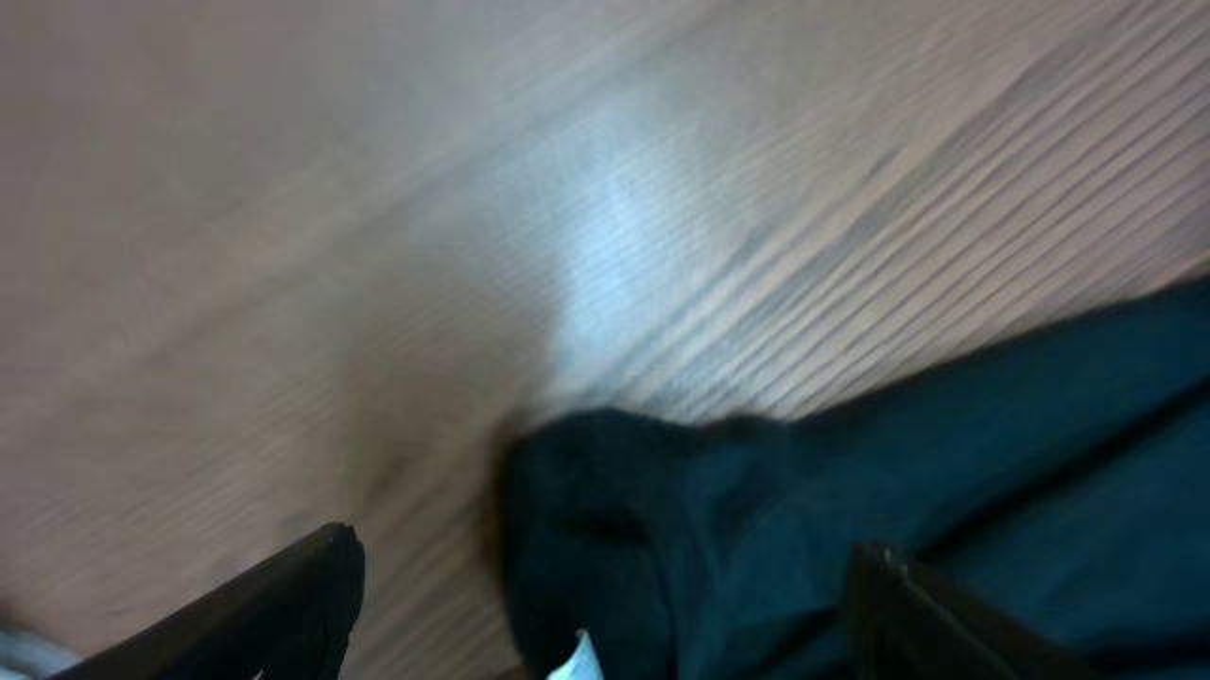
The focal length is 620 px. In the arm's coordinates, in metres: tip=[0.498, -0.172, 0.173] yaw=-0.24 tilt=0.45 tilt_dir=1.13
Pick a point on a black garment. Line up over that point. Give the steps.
Black garment: pixel (1018, 463)
Going straight down, the gripper lands at: (567, 412)
Gap right in the picture ≈ 0.204 m
Gap up in the picture ≈ -0.022 m
Picture right, in the arm's axes = (cos(yaw), sin(yaw)) = (cos(-0.24), sin(-0.24)) = (0.971, -0.238)
Picture up, in the arm's axes = (-sin(yaw), cos(yaw)) = (0.238, 0.971)
Move = gap right · picture right + gap up · picture up = 0.204 · (0.971, -0.238) + (-0.022) · (0.238, 0.971) = (0.193, -0.070) m
Goal = tip + move = (0.498, -0.172) + (0.193, -0.070) = (0.691, -0.242) m
Distance to move = √(0.193² + (-0.070)²) = 0.205 m
Lined up before the move (within 0.02 m)? 0.205 ≥ 0.02, so no
